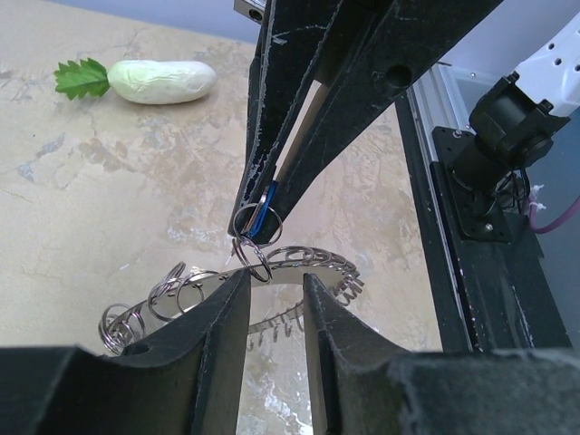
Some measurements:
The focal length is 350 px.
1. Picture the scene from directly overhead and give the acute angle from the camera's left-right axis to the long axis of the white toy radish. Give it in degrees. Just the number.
14
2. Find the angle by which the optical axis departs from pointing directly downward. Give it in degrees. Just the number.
35
